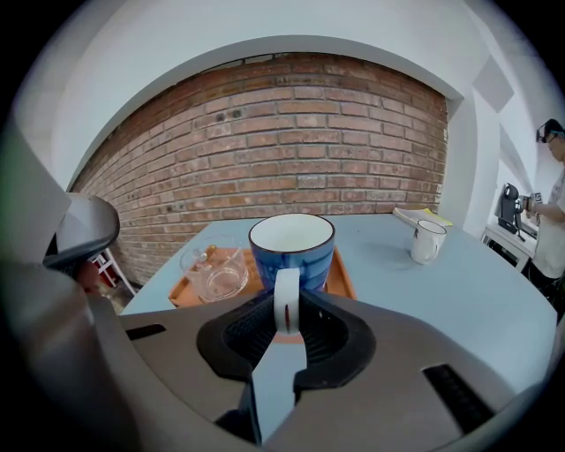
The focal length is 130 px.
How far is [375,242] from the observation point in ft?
1.167

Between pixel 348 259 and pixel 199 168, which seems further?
pixel 199 168

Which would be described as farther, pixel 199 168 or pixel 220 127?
pixel 199 168

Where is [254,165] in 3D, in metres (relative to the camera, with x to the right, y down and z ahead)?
(-0.136, -0.232, 0.484)

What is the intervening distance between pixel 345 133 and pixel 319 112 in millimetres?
127

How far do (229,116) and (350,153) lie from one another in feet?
1.615

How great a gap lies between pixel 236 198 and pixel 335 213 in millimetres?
432

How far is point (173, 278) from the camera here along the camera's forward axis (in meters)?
0.255

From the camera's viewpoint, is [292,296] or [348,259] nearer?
[292,296]

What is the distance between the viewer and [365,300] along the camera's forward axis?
19.9 centimetres

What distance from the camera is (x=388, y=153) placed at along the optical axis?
442mm

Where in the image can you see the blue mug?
(290, 249)

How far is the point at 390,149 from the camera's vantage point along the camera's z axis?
1.430 feet

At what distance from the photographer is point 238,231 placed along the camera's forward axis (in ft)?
1.543

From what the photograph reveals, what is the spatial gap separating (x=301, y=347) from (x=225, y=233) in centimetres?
43.1

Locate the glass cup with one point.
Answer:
(215, 274)

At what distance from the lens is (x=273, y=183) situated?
512 millimetres

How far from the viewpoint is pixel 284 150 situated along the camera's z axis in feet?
1.513

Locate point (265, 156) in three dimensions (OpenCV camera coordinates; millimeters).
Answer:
(-93, -260, 471)
